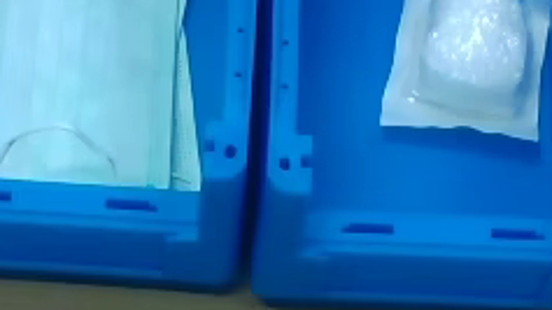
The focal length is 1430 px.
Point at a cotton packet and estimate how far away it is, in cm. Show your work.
Location: (473, 43)
Opposite edges: (394, 52), (540, 68)
Apparent span = √((540 − 394)² + (68 − 52)²) = 147 px
Physical span ≈ 6.7 cm
Depth = focal length × physical span ÷ apparent span = 1430 × 6.7 ÷ 147 = 65.2 cm
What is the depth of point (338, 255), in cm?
58.1
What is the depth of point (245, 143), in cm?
53.6
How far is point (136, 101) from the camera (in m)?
0.66
